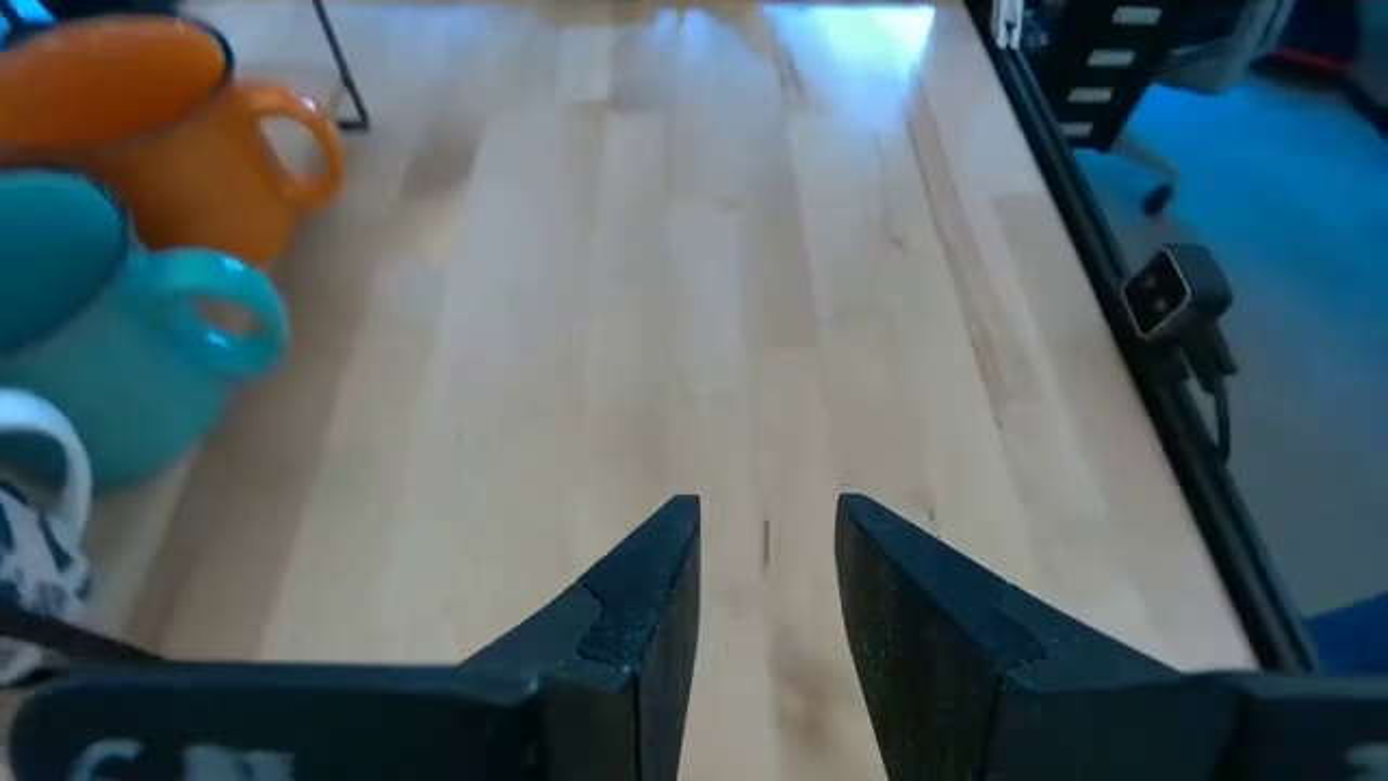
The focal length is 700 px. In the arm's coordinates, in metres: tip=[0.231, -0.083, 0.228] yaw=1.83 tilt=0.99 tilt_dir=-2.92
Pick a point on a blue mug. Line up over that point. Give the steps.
Blue mug: pixel (113, 348)
Going straight down, the gripper lands at: (690, 772)
Gap right in the picture ≈ -0.243 m
Gap up in the picture ≈ 0.135 m
Picture right, in the arm's axes = (cos(yaw), sin(yaw)) = (cos(1.83), sin(1.83)) = (-0.256, 0.967)
Picture up, in the arm's axes = (-sin(yaw), cos(yaw)) = (-0.967, -0.256)
Move = gap right × picture right + gap up × picture up = -0.243 × (-0.256, 0.967) + 0.135 × (-0.967, -0.256) = (-0.068, -0.270) m
New position = tip + move = (0.231, -0.083) + (-0.068, -0.270) = (0.163, -0.353) m
Length of the move = √((-0.068)² + (-0.270)²) = 0.278 m
Lined up to begin with (within 0.02 m)? 0.278 ≥ 0.02, so no
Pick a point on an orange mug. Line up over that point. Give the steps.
Orange mug: pixel (126, 107)
Going straight down, the gripper lands at: (690, 772)
Gap right in the picture ≈ -0.301 m
Gap up in the picture ≈ 0.282 m
Picture right, in the arm's axes = (cos(yaw), sin(yaw)) = (cos(1.83), sin(1.83)) = (-0.256, 0.967)
Picture up, in the arm's axes = (-sin(yaw), cos(yaw)) = (-0.967, -0.256)
Move = gap right × picture right + gap up × picture up = -0.301 × (-0.256, 0.967) + 0.282 × (-0.967, -0.256) = (-0.196, -0.363) m
New position = tip + move = (0.231, -0.083) + (-0.196, -0.363) = (0.035, -0.446) m
Length of the move = √((-0.196)² + (-0.363)²) = 0.413 m
Lined up to begin with (within 0.02 m)? 0.413 ≥ 0.02, so no
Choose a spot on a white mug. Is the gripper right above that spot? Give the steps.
White mug: pixel (46, 567)
Going straight down, the gripper lands at: (690, 772)
Gap right in the picture ≈ -0.245 m
Gap up in the picture ≈ 0.054 m
Picture right, in the arm's axes = (cos(yaw), sin(yaw)) = (cos(1.83), sin(1.83)) = (-0.256, 0.967)
Picture up, in the arm's axes = (-sin(yaw), cos(yaw)) = (-0.967, -0.256)
Move = gap right × picture right + gap up × picture up = -0.245 × (-0.256, 0.967) + 0.054 × (-0.967, -0.256) = (0.011, -0.251) m
New position = tip + move = (0.231, -0.083) + (0.011, -0.251) = (0.242, -0.334) m
Length of the move = √(0.011² + (-0.251)²) = 0.251 m
Lined up (within 0.02 m)? 0.251 ≥ 0.02, so no
